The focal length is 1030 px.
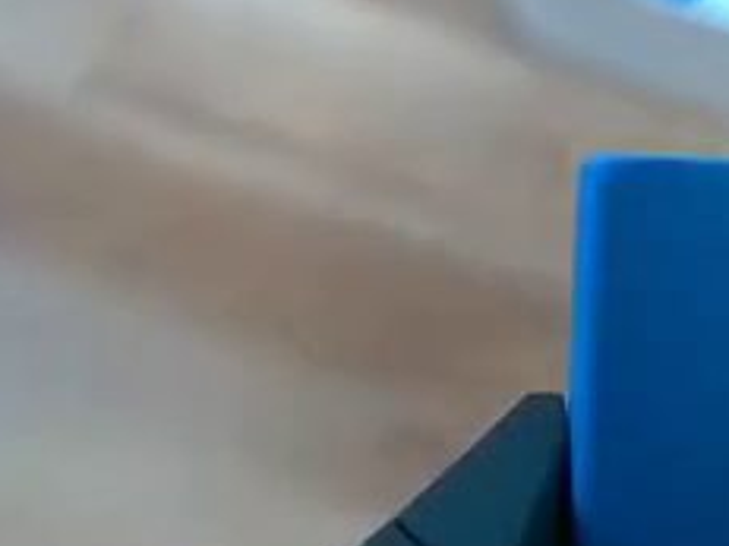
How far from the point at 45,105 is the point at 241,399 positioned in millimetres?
87

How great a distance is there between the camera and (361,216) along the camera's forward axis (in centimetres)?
25.5

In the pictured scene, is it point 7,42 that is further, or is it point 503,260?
point 7,42

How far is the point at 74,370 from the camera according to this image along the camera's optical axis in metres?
0.249

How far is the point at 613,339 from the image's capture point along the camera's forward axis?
0.081 metres

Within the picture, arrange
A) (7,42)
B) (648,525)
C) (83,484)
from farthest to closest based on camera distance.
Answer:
1. (7,42)
2. (83,484)
3. (648,525)

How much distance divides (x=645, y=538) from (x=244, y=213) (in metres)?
0.186

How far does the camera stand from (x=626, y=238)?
8.1cm

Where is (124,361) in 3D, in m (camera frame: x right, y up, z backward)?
(-0.052, -0.020, -0.249)

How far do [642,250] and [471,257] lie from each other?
17.0 centimetres

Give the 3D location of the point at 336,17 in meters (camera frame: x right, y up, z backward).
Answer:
(-0.006, 0.066, -0.271)

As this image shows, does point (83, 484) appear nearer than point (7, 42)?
Yes

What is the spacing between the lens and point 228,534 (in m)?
0.236

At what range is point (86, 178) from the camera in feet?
0.860

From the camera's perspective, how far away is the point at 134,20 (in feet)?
0.899

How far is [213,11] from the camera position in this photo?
0.898 feet

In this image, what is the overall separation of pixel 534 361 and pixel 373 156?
0.213ft

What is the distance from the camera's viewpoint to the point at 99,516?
0.784ft

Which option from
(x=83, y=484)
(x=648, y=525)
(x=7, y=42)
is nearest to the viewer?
(x=648, y=525)

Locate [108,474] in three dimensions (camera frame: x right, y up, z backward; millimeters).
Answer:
(-53, -44, -241)

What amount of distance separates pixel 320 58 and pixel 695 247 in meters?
0.199

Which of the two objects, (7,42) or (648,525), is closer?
(648,525)
